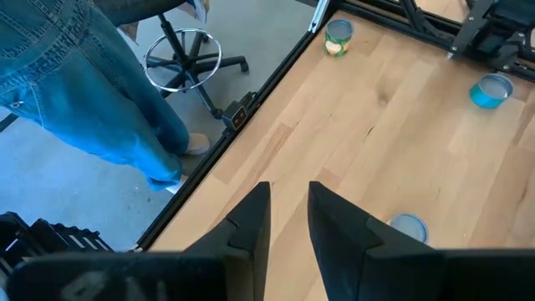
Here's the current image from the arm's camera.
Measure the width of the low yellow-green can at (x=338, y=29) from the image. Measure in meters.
0.057
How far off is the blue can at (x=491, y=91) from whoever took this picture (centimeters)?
54.8
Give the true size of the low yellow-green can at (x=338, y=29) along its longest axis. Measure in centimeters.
8.2
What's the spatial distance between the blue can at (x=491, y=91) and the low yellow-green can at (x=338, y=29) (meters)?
0.344
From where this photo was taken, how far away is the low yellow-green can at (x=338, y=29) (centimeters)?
62.2
